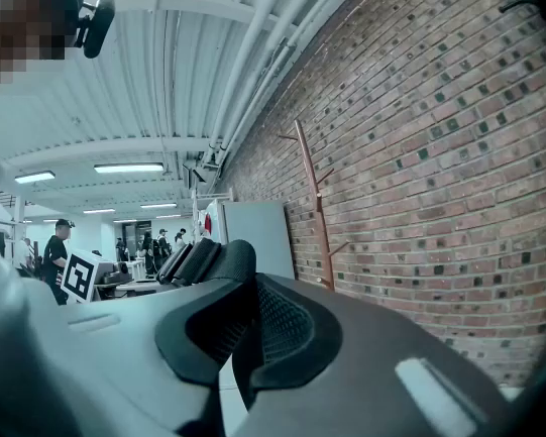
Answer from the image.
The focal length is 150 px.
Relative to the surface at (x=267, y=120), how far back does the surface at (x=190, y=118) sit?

approx. 1.1 feet

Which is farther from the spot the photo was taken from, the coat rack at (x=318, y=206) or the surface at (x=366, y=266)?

the surface at (x=366, y=266)

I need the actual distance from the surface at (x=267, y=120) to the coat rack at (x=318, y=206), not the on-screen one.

approx. 4.1 feet

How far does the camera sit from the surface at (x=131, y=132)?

approx. 5.1 feet

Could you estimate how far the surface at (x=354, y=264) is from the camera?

approx. 2.6 feet

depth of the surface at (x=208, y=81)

approx. 3.9 feet

